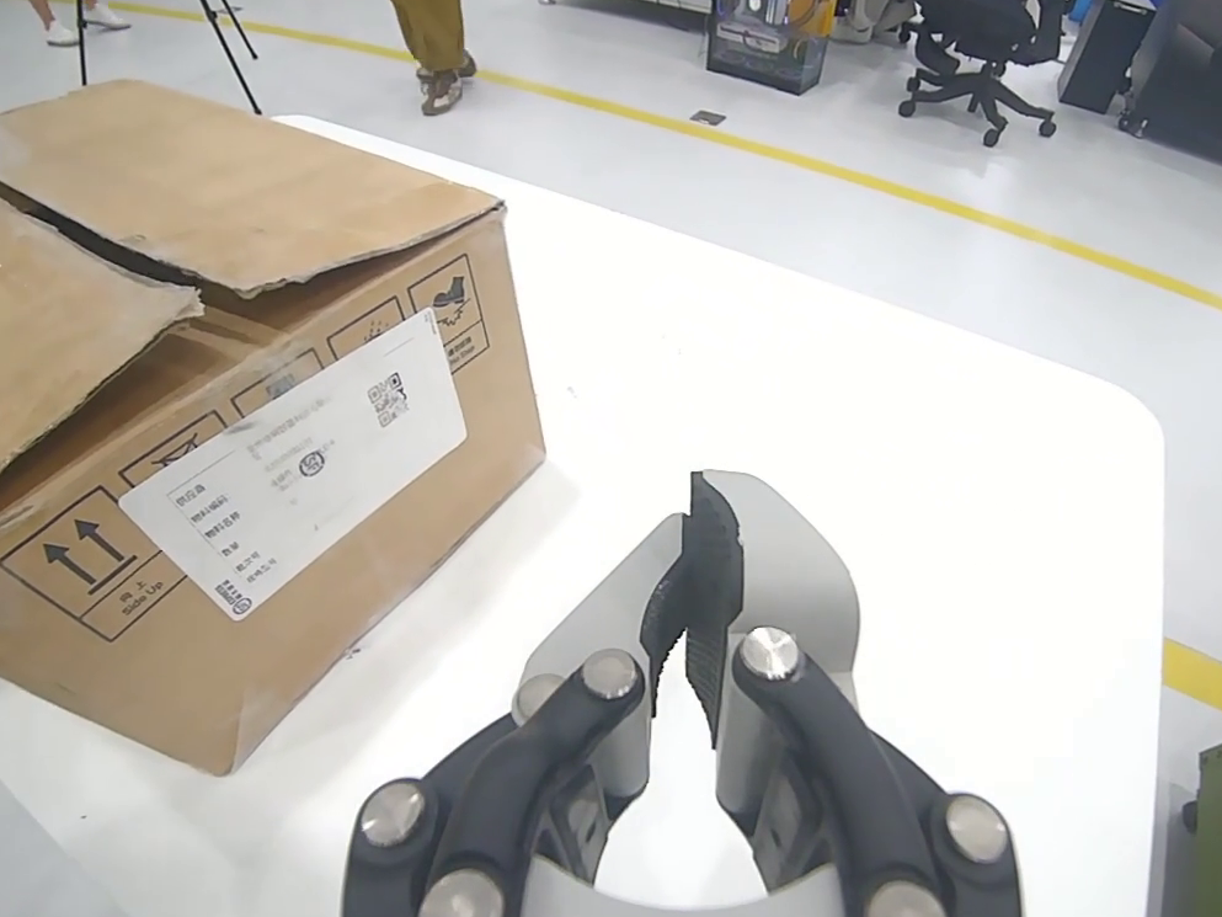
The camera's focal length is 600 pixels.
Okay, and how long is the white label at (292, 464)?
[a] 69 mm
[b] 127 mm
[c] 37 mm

[b]

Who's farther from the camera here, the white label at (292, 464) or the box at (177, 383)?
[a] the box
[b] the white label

[b]

